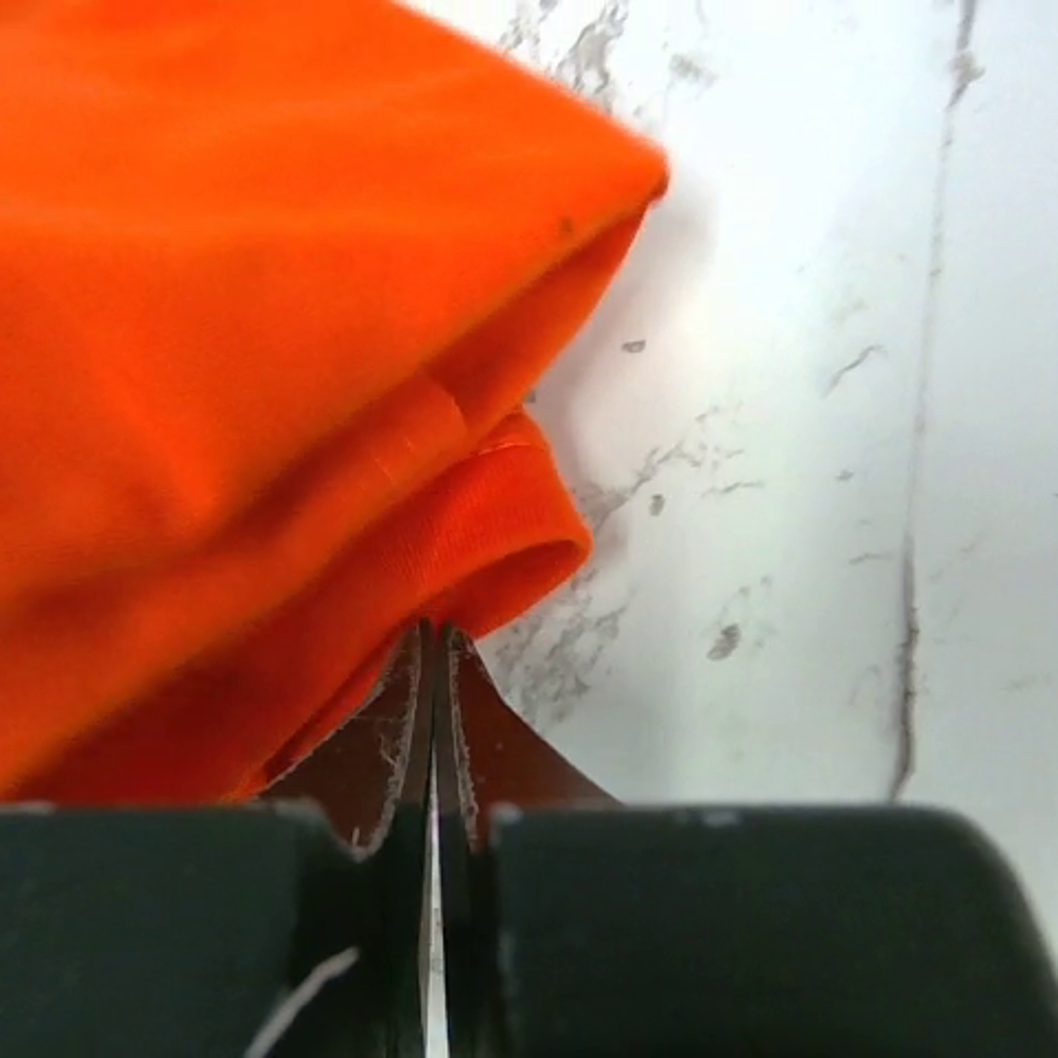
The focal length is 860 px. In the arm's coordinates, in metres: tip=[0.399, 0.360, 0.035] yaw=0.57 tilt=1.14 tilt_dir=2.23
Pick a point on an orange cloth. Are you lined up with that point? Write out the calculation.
Orange cloth: pixel (159, 307)
Spot straight below the gripper: (452, 660)
Gap right in the image ≈ -0.038 m
Gap up in the image ≈ 0.052 m
Image right, in the arm's axes = (cos(yaw), sin(yaw)) = (cos(0.57), sin(0.57)) = (0.842, 0.540)
Image up, in the arm's axes = (-sin(yaw), cos(yaw)) = (-0.540, 0.842)
Move = gap right × image right + gap up × image up = -0.038 × (0.842, 0.540) + 0.052 × (-0.540, 0.842) = (-0.060, 0.023) m
Target = tip + move = (0.399, 0.360) + (-0.060, 0.023) = (0.339, 0.383) m
Length of the move = √((-0.060)² + 0.023²) = 0.064 m
Lined up (within 0.02 m)? 0.064 ≥ 0.02, so no
